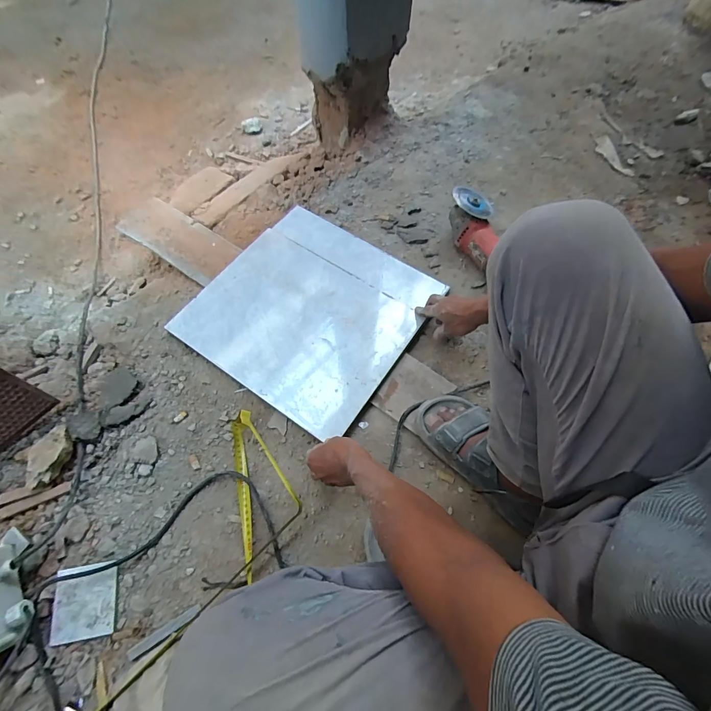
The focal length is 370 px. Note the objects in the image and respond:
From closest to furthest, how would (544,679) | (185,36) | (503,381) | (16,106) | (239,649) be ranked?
1. (544,679)
2. (239,649)
3. (503,381)
4. (16,106)
5. (185,36)

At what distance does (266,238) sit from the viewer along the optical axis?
78.5 cm

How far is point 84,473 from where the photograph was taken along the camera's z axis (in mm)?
595

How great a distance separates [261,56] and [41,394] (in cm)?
143.0

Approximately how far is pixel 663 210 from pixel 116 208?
142.7 cm

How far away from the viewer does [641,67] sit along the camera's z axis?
119.5 cm

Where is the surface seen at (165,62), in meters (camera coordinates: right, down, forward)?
(-0.698, -1.075, 1.343)

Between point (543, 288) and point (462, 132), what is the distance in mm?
890

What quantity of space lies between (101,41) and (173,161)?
2.471ft

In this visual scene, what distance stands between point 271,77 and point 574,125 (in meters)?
1.083

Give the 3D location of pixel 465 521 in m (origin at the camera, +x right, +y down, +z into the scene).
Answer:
(0.174, 0.262, 0.577)

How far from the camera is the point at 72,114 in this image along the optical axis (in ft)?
3.901

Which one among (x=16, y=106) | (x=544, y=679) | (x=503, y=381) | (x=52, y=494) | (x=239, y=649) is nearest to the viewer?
(x=544, y=679)

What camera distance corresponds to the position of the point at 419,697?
232mm

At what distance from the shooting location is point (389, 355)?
0.674 metres

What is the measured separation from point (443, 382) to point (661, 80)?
130.1cm

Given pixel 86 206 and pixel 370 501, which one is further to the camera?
pixel 86 206

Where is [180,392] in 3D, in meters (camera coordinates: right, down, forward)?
(-0.318, 0.066, 0.665)

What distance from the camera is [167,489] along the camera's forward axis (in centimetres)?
59.6

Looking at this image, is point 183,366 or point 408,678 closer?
point 408,678

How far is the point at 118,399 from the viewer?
25.53 inches

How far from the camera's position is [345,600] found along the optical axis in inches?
10.87

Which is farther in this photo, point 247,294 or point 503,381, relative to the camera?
point 247,294
